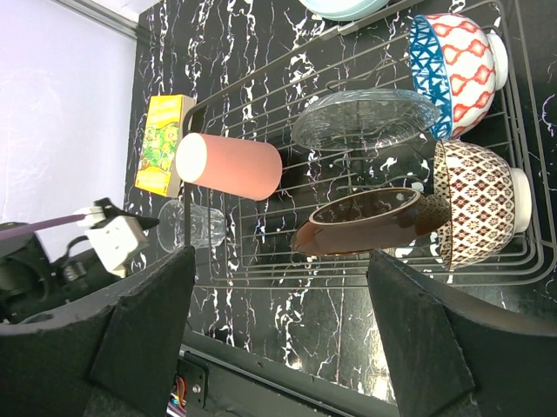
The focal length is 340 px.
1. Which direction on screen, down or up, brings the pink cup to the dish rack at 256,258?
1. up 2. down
2
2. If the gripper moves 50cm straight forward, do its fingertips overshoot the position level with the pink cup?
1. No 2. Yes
2
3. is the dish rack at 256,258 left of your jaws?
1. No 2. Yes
2
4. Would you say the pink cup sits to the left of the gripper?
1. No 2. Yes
2
